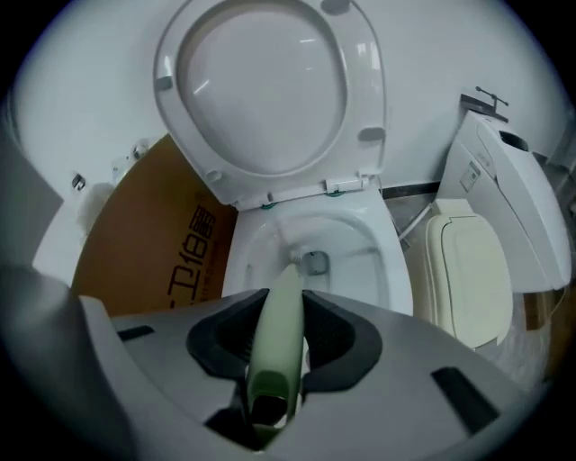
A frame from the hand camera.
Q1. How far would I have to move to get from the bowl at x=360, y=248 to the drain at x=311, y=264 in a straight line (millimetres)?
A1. 197 mm

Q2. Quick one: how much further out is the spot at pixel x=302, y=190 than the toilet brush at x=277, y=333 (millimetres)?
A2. 219 mm

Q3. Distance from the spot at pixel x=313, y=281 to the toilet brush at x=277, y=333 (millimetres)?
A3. 369 mm

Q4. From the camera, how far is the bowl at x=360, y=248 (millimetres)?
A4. 279 mm

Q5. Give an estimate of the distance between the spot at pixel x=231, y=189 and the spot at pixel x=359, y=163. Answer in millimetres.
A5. 262 mm

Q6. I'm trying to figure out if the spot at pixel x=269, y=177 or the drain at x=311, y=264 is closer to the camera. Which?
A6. the spot at pixel x=269, y=177

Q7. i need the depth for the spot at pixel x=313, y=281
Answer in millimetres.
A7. 413 mm

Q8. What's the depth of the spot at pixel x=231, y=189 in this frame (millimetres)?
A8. 280 mm

